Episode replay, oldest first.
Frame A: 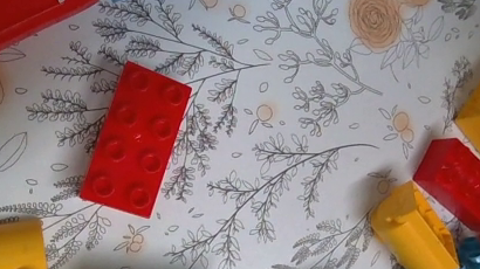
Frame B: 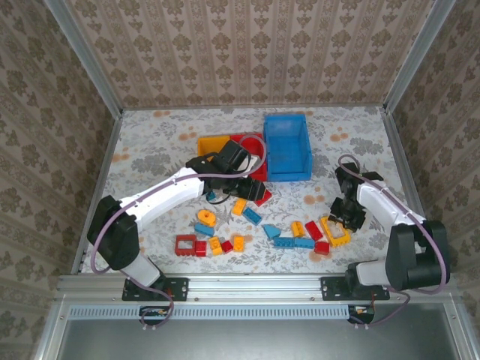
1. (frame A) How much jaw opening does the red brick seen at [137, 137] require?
Probably around 0.033 m.
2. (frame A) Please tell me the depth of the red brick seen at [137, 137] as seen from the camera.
Depth: 0.199 m.
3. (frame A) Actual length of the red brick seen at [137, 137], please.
0.062 m, roughly.
